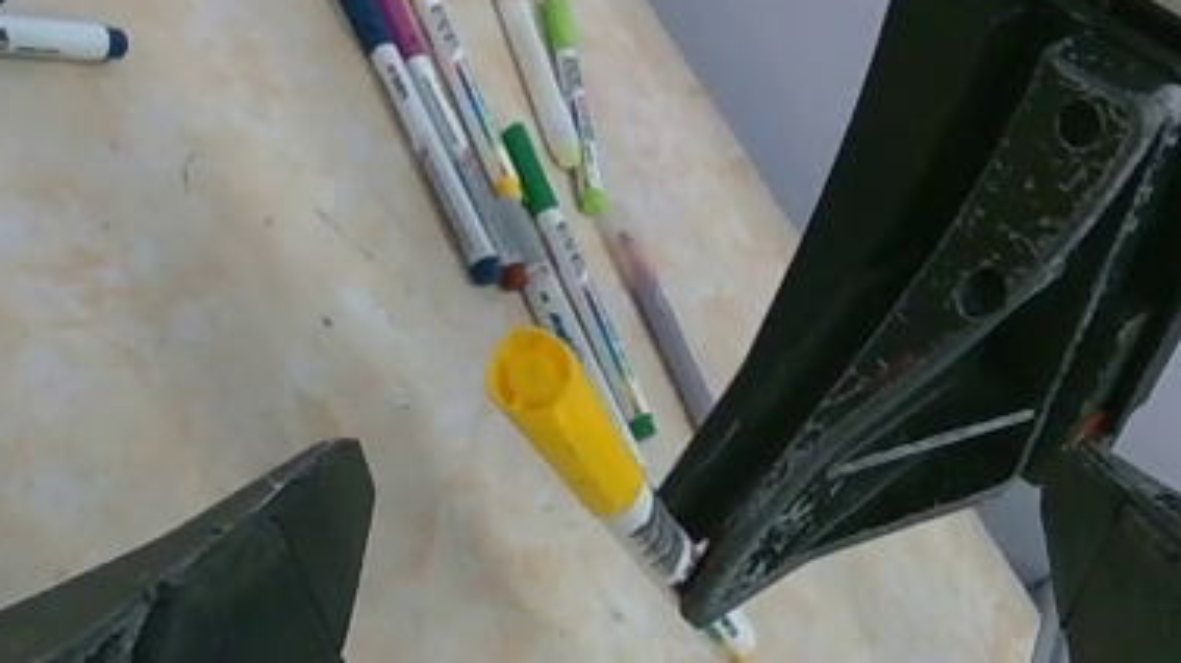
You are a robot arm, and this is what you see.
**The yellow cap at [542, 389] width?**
About 11mm

